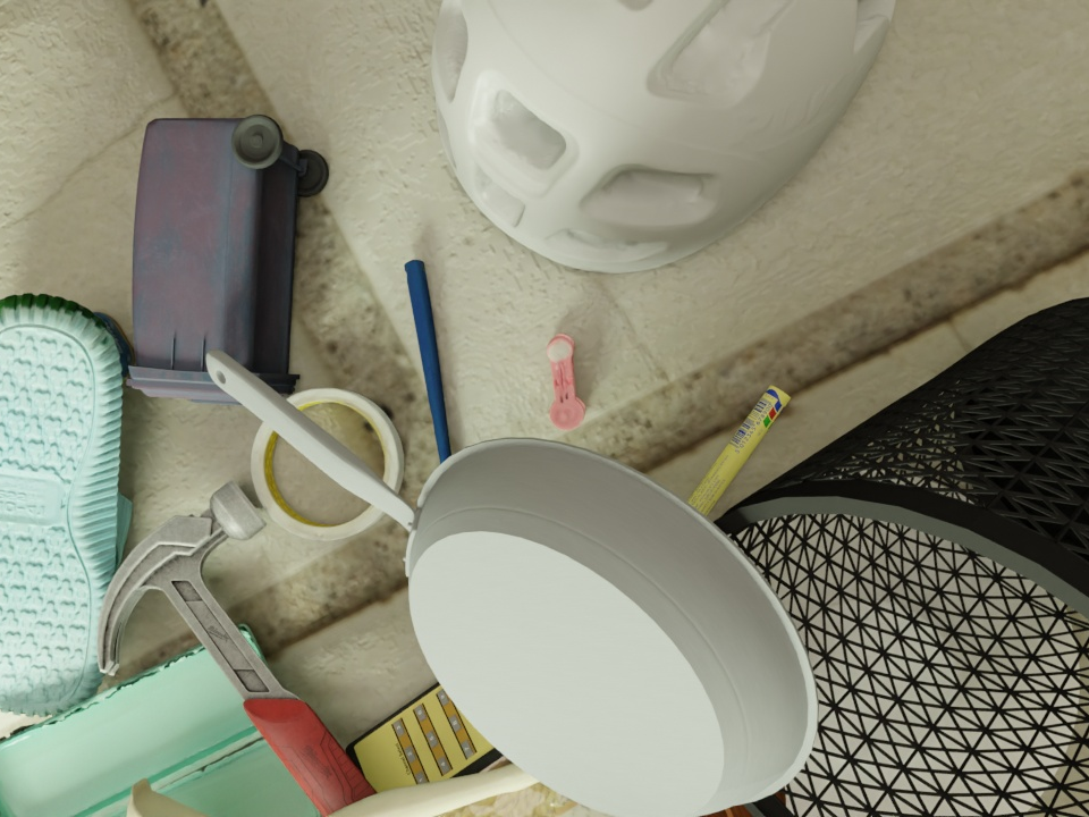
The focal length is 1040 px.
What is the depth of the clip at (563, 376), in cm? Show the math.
Endpoints: (564, 334), (568, 431)
Physical size: about 5.7 cm
Apparent size = sqrt((568 - 564)^2 + (431 - 334)^2) = 97 px
Depth = focal length * physical size / apparent size = 1040 * 5.7 / 97 = 61.1 cm
